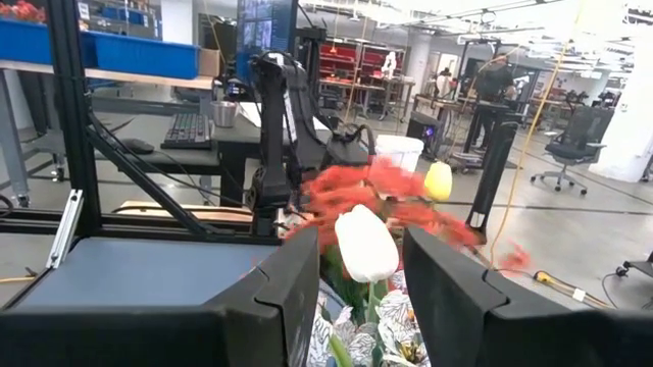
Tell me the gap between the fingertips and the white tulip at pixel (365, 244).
about 0.090 m

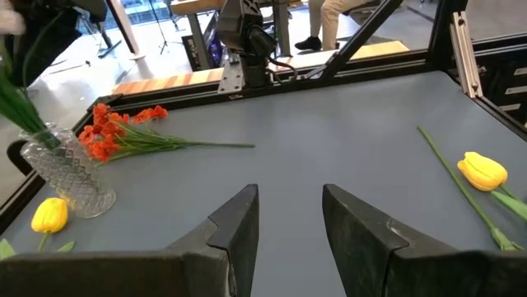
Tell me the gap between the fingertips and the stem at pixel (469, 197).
about 0.293 m

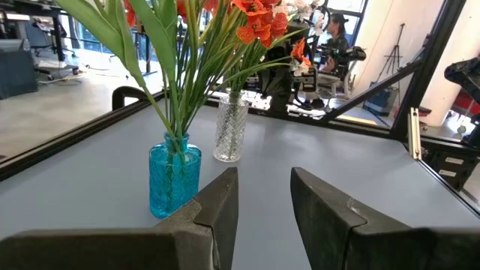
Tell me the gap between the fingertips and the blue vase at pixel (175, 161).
about 0.203 m

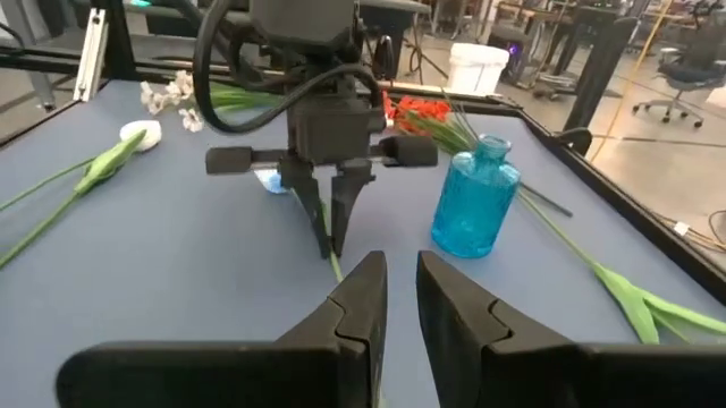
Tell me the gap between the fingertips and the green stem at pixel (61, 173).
about 0.405 m

